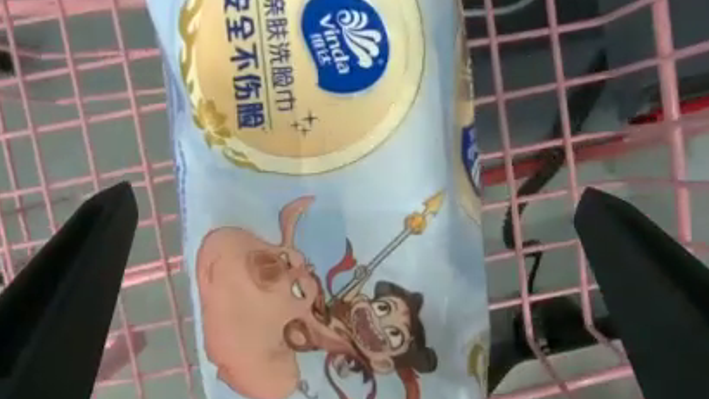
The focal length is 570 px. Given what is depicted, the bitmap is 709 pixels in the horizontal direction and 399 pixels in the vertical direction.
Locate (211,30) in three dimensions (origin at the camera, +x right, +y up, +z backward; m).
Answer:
(-0.032, 0.038, -0.130)

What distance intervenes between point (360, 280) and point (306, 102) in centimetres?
4.1

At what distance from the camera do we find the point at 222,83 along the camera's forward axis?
13.0 centimetres

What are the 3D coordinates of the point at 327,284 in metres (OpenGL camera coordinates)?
(-0.006, -0.019, -0.130)

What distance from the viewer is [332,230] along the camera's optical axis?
12.9 cm

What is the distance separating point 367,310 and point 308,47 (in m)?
0.060

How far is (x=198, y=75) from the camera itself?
132mm

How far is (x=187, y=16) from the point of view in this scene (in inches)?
5.18

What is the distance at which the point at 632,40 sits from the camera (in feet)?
1.087

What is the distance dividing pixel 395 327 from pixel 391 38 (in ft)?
0.209

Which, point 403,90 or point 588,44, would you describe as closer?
point 403,90

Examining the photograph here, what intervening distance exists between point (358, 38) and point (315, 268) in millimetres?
52

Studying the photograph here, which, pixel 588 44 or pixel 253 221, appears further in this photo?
pixel 588 44

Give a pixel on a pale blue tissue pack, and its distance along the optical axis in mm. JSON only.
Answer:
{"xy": [319, 170], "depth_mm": 129}

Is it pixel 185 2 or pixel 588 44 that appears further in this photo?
pixel 588 44

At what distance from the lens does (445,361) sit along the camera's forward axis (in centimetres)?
13.3

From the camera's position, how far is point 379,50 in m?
0.127

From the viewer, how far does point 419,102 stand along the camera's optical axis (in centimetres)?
12.8
